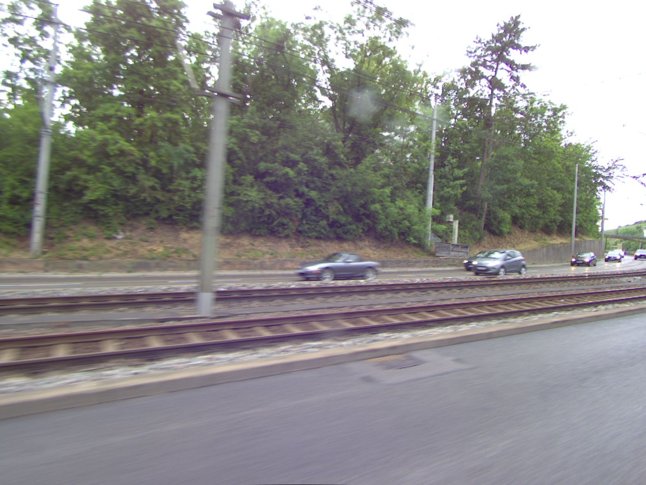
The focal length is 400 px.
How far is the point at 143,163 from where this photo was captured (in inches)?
807

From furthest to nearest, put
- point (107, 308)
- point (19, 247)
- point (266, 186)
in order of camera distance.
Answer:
point (266, 186) > point (19, 247) > point (107, 308)

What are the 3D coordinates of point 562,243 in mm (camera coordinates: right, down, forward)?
(28021, 167, 48147)

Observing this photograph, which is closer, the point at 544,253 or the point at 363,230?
the point at 363,230

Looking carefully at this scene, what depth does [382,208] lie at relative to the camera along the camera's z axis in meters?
29.6

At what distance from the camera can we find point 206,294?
8.48m

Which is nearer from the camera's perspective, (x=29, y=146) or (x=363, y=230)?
(x=29, y=146)

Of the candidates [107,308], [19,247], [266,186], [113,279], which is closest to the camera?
[107,308]

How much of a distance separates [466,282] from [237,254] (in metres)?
11.3

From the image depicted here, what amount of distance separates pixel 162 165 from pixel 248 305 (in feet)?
43.7

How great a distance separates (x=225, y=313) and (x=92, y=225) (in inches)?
528

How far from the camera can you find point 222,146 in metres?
8.56

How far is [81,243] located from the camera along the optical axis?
17.4 m

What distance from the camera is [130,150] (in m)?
18.4

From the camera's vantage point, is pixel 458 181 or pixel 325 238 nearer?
pixel 325 238

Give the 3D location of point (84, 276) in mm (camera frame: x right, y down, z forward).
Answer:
(-9116, 1239, 14725)

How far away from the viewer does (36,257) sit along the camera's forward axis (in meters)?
16.0

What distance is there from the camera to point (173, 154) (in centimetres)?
1944

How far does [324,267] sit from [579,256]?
37.5 m

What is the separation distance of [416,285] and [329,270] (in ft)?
13.0

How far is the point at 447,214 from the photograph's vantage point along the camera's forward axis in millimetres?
32195

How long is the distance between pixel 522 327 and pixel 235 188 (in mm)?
17216

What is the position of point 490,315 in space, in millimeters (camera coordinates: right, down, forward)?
(3802, 1595, 9234)
